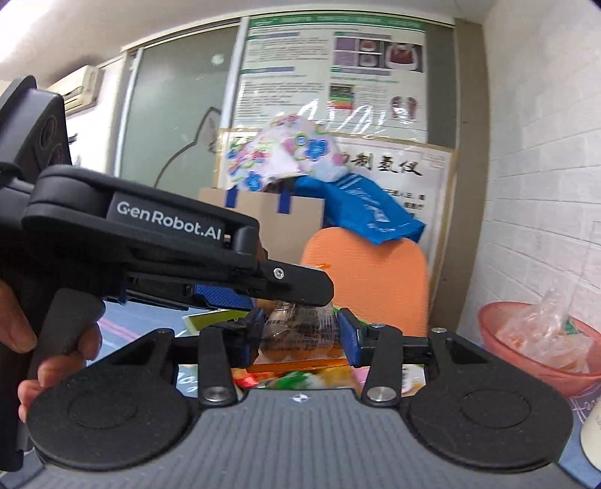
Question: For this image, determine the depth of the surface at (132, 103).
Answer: 119.4 centimetres.

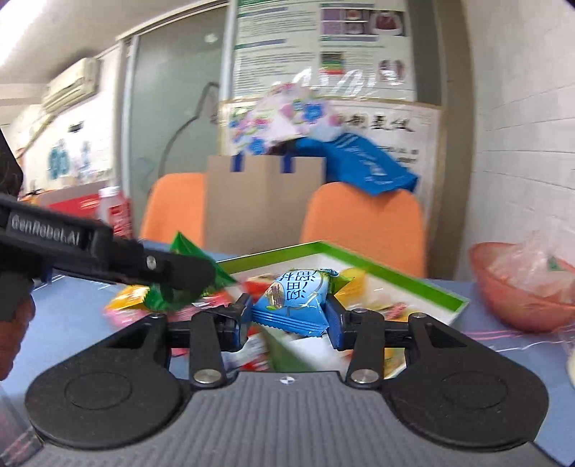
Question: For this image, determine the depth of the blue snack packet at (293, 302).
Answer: 12.6 centimetres.

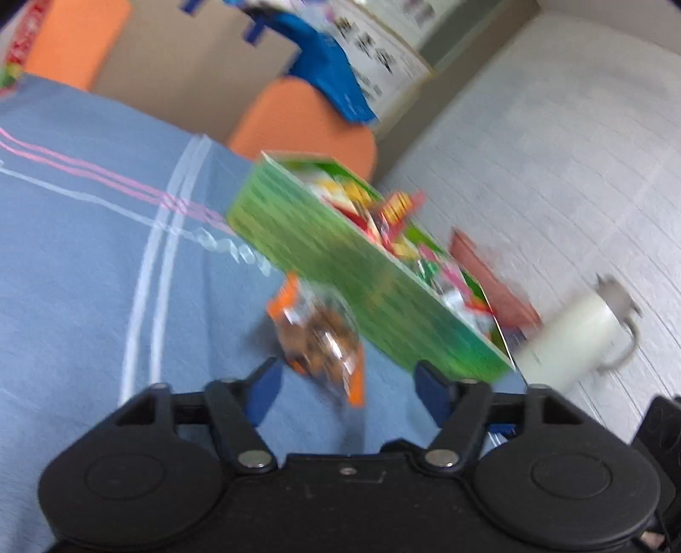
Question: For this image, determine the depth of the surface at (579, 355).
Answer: 43.2 centimetres.

